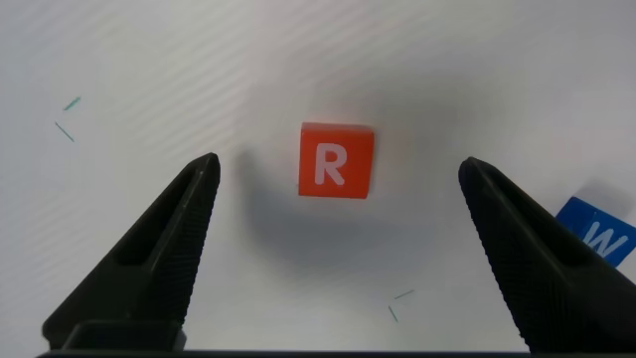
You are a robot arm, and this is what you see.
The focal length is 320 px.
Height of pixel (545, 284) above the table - 3.0 inches
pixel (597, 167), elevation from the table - 0.0 inches
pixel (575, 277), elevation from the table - 3.2 inches
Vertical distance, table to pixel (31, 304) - 0.0 inches
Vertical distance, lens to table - 5.5 inches
